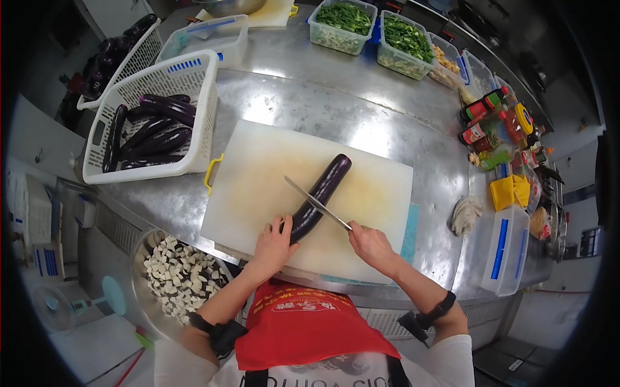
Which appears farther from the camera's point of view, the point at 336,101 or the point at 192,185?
the point at 336,101

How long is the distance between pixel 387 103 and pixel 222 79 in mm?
593

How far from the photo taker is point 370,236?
37.2cm

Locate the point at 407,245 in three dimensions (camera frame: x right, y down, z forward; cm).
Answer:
(29.4, 18.7, 51.7)

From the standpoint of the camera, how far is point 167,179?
51.0 centimetres

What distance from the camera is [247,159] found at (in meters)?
0.500

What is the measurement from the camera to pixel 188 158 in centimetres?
35.1

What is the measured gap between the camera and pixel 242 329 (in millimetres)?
270

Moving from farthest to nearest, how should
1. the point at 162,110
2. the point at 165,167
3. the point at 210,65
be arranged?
the point at 162,110 → the point at 210,65 → the point at 165,167

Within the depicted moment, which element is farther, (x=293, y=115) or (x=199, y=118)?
(x=293, y=115)

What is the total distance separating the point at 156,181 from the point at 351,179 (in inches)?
24.21

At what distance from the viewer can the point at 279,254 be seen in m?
0.383

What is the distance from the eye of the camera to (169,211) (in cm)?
49.1

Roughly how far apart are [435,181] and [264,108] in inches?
23.85

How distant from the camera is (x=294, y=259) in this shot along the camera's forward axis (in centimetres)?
48.5

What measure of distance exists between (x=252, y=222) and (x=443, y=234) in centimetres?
59.7

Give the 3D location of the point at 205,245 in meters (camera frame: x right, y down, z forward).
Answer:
(-0.286, 0.176, 0.480)

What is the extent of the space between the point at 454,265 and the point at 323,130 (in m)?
0.648

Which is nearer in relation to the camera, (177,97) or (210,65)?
(210,65)

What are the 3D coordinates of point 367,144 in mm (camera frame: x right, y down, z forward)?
(175, -114, 570)

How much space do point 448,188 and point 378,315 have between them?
4.150 ft

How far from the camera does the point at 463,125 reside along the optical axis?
651 millimetres

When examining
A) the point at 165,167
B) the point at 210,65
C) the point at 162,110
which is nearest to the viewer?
the point at 165,167
